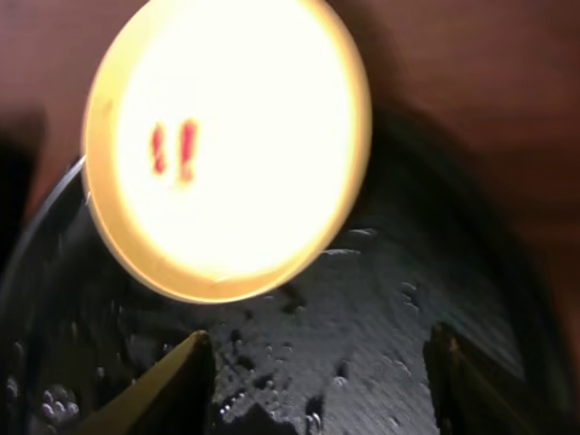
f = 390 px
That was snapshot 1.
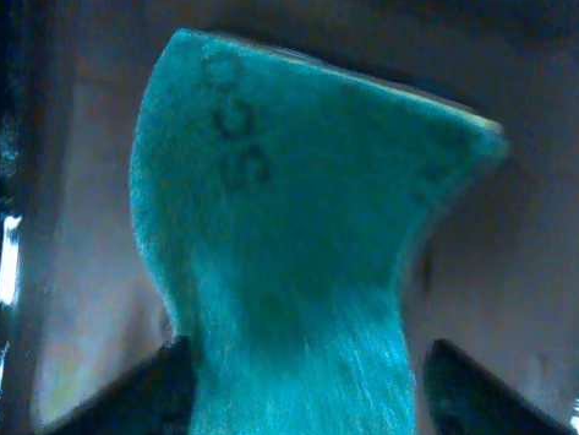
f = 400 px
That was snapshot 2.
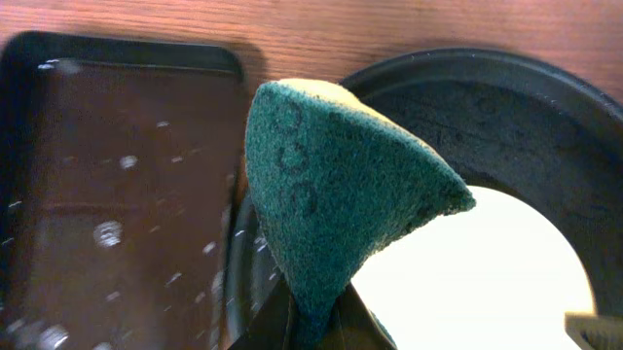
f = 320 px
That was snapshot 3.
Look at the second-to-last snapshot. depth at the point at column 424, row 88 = 9.3 cm
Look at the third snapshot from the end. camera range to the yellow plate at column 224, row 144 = 23.2 cm
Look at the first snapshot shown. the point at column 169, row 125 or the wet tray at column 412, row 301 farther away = the point at column 169, row 125
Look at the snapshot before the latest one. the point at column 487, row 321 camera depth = 10.8 cm
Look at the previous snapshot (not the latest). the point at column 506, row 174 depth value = 9.7 cm
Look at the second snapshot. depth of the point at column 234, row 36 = 9.4 cm
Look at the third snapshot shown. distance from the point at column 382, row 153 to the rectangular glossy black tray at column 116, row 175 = 25.0 cm
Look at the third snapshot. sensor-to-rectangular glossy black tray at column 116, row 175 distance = 25.1 cm
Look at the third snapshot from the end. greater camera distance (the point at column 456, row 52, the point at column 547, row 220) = the point at column 456, row 52
